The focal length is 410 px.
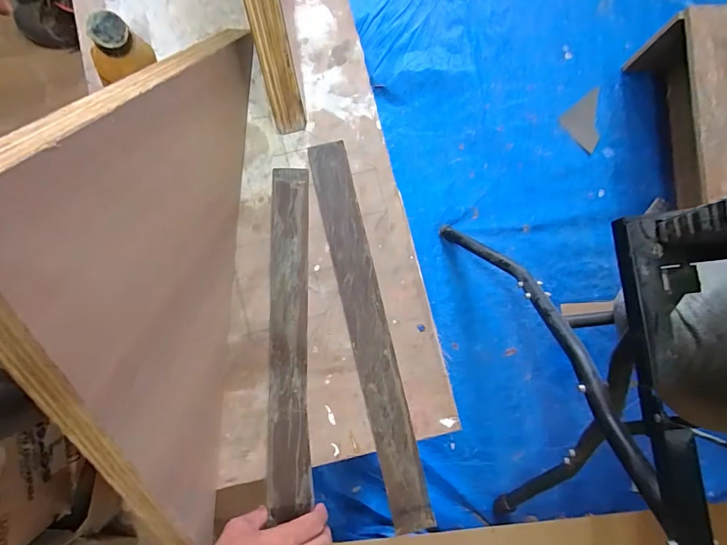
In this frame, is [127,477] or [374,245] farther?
[374,245]

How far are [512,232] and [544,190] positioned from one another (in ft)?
0.466

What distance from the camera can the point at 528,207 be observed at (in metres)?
1.072

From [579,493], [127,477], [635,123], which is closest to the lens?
[127,477]

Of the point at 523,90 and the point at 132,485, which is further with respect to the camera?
the point at 523,90

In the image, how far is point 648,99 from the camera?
3.592ft

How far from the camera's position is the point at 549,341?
1.029m

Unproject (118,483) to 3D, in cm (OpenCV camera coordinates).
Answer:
(-20.0, 17.2, 33.0)

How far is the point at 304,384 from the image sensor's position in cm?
46.6

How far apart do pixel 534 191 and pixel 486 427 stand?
0.623 metres

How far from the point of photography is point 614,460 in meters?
0.978

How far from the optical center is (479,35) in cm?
112.6

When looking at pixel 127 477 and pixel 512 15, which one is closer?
pixel 127 477

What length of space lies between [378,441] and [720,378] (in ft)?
1.548

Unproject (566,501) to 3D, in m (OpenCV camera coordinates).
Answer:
(0.487, 0.549, 0.974)

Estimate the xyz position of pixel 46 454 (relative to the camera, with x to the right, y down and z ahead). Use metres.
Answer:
(-0.605, 0.347, 0.774)

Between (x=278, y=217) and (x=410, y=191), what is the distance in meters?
0.648

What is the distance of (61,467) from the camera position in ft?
2.671

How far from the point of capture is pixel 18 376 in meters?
0.240

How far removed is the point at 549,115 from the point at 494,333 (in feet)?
2.000

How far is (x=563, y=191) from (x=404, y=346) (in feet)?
2.718

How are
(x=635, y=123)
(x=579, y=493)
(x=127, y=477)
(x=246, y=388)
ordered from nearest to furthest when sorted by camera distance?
(x=127, y=477)
(x=246, y=388)
(x=579, y=493)
(x=635, y=123)

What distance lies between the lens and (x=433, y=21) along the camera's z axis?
113.6 centimetres
